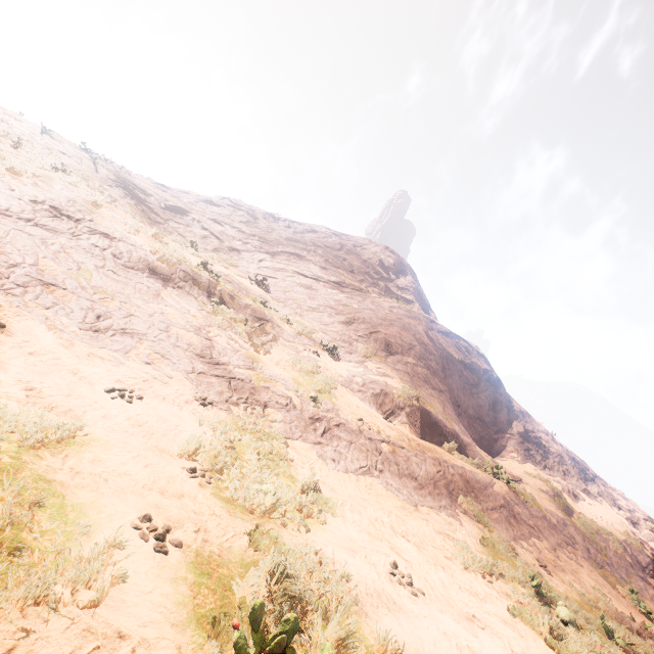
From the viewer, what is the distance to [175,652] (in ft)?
7.58

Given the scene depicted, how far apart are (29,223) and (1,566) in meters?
10.2

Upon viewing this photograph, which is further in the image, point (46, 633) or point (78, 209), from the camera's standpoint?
point (78, 209)

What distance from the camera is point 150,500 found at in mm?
3814

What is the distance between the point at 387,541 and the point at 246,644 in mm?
4249

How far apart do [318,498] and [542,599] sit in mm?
5782

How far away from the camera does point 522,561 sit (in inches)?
338

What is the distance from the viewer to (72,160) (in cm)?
1730

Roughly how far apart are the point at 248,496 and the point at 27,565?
2.82 metres

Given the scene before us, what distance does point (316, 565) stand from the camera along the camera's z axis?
4.05 meters

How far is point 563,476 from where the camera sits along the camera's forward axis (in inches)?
813

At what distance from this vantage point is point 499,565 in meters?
7.36

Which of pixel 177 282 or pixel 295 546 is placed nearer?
pixel 295 546

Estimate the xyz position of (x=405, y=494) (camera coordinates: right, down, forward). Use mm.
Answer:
(2069, 4423, 8656)

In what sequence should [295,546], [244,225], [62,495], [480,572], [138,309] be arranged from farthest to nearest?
[244,225] > [138,309] > [480,572] > [295,546] > [62,495]

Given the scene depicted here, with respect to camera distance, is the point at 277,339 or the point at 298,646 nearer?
the point at 298,646

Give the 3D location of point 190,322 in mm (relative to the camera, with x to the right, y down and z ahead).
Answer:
(-4133, -139, 9906)

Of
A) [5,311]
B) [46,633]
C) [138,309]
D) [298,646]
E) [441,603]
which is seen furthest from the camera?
[138,309]

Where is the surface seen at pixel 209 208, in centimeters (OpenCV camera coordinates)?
(-1122, -1132, 3136)

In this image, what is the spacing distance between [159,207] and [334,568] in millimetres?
23848

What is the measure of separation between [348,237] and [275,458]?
42.0 meters

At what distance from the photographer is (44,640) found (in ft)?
6.58

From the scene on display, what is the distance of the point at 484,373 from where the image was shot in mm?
24391
